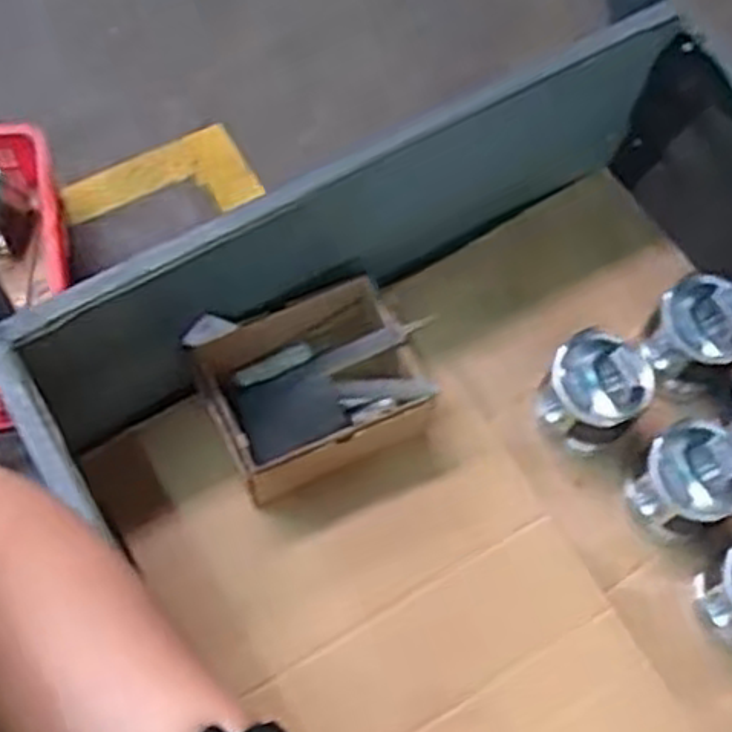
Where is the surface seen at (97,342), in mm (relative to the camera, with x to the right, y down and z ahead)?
(-233, -21, 859)

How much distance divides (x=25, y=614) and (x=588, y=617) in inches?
28.73

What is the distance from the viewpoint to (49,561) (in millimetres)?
345

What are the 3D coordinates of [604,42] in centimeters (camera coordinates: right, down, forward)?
(23.1, -31.4, 98.8)

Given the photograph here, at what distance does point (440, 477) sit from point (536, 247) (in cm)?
30.5

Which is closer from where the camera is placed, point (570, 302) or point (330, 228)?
point (330, 228)

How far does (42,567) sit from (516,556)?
70.6 cm

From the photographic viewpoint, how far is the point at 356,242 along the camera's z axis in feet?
3.377

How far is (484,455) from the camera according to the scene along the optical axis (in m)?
1.027

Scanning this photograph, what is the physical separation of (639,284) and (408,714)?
0.543 metres

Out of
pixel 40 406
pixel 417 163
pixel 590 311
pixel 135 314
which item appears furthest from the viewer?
pixel 590 311

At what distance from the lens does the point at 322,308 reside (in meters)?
1.008

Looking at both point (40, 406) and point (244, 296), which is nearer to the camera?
point (40, 406)

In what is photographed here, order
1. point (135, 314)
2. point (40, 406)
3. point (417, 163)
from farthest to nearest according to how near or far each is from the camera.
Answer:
point (417, 163)
point (135, 314)
point (40, 406)

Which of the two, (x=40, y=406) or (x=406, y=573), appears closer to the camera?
(x=40, y=406)

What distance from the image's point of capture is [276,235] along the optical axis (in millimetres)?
902

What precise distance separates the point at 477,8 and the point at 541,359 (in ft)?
3.489

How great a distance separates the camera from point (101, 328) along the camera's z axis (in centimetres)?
84.7

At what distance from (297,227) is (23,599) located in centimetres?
61.9

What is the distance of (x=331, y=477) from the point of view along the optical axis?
1003 mm

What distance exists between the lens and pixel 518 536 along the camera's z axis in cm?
99.4

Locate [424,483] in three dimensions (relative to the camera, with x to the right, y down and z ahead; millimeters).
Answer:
(60, 119, 1011)

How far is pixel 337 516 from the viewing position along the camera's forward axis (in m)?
0.992
